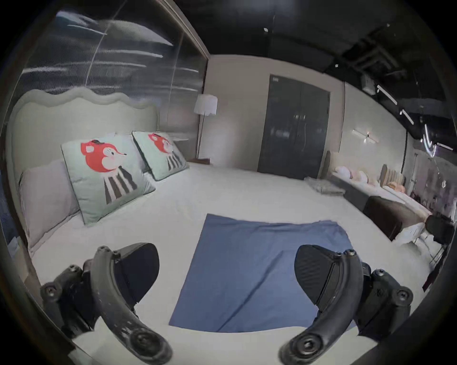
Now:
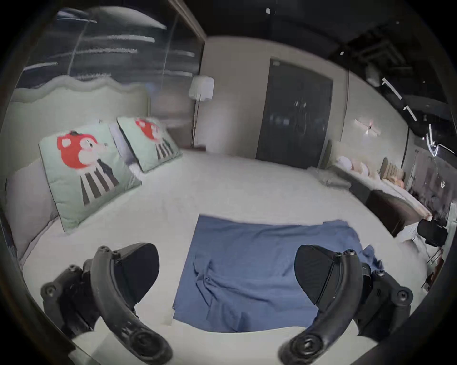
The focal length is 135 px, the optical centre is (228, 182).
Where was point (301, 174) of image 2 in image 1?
[297, 183]
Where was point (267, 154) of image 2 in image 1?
[268, 166]
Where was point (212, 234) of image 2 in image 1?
[218, 228]
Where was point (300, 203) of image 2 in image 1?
[294, 207]
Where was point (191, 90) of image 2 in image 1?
[196, 107]
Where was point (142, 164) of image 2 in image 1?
[155, 173]
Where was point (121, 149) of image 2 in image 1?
[137, 159]
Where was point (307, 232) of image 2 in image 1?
[298, 229]
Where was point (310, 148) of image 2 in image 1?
[310, 159]
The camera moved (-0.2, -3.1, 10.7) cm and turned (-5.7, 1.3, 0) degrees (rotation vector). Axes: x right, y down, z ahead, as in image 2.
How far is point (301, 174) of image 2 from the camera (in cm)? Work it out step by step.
Match in image 1: (297, 183)
Lens distortion: too large to triangulate
Depth by eye ≈ 101.7 cm
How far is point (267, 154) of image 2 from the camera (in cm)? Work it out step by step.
Match in image 1: (268, 166)
Lens distortion: small
Corrected for the turn = (268, 166) rotated by (5.7, -1.3, 0) degrees = (265, 152)
Parallax in x = 265 - 267 = -2 px, too small to triangulate
Depth by eye ≈ 268.1 cm
